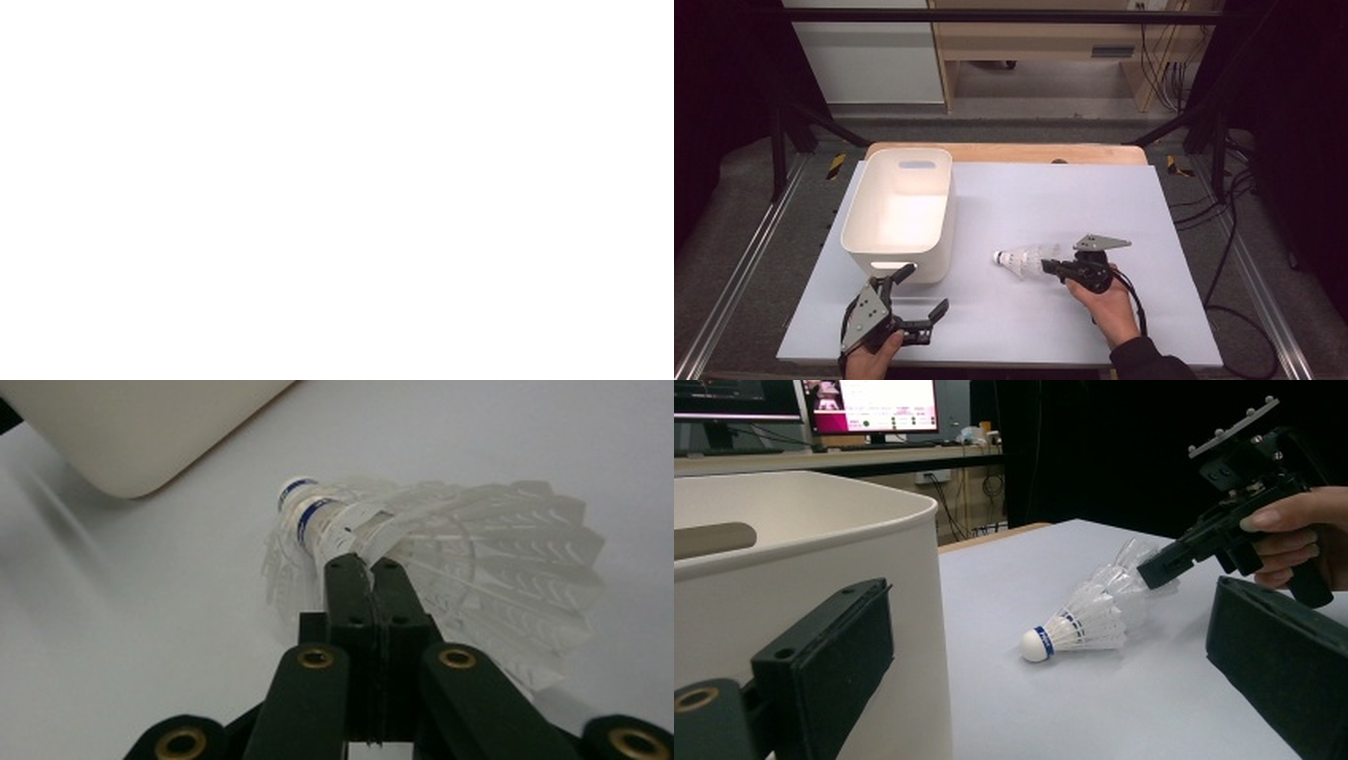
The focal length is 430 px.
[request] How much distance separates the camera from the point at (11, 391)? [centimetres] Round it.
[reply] 20 centimeters.
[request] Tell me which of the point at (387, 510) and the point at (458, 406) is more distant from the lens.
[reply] The point at (458, 406).
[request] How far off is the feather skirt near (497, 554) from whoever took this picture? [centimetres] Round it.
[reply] 12 centimeters.
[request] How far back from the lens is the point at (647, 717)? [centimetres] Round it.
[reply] 12 centimeters.
